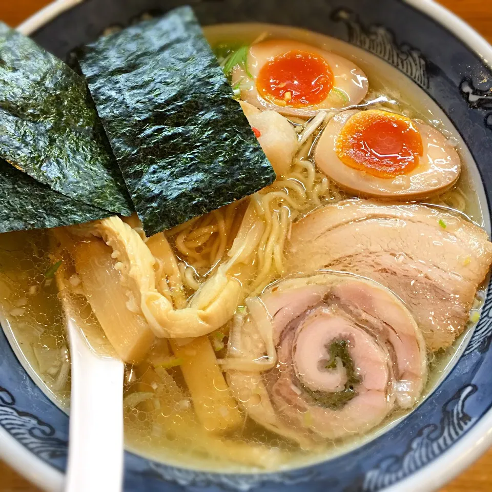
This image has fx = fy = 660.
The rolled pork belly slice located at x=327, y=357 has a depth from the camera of 228 mm.
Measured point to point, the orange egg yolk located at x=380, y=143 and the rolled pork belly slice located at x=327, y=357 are 88 mm apart.
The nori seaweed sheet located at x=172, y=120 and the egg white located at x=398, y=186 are 89 mm apart.
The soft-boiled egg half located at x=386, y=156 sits 257 mm from the camera.
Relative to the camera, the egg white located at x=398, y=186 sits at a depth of 253 mm.
